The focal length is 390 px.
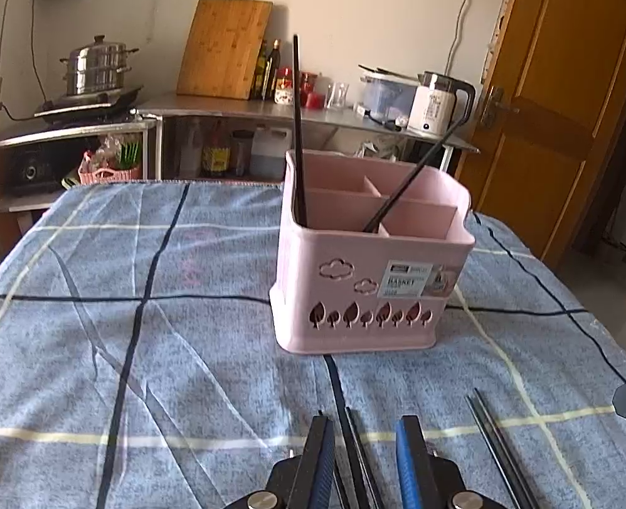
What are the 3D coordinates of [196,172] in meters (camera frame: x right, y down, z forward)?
(-0.487, -0.353, 1.542)

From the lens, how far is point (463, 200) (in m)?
0.314

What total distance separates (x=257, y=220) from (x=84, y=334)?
0.274m

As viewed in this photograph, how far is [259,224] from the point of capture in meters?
0.500

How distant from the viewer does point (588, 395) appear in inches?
11.43

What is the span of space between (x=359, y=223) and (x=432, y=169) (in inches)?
4.01

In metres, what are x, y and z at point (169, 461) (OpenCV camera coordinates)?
(-0.095, 0.123, 0.204)

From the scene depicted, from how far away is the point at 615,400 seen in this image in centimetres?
14.3

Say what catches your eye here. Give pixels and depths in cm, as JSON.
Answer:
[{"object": "pink basket", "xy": [366, 271], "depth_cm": 28.3}, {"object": "blue checked cloth", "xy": [91, 327], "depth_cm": 29.3}]

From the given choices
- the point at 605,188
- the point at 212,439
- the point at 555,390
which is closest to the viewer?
the point at 212,439

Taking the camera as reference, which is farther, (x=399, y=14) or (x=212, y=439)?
(x=399, y=14)

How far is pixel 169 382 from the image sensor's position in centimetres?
25.7

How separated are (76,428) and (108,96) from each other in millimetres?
1240

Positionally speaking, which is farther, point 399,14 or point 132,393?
point 399,14

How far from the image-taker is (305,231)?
0.259m

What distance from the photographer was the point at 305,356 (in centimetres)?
30.2

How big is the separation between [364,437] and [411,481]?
0.177 m

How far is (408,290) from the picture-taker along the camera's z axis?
0.300 metres
